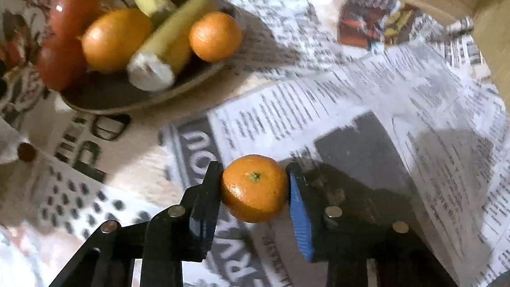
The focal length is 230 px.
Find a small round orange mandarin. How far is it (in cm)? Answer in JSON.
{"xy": [255, 188], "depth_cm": 9.7}
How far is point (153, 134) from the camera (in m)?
0.15
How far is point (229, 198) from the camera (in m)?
0.10
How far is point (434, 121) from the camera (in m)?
0.15
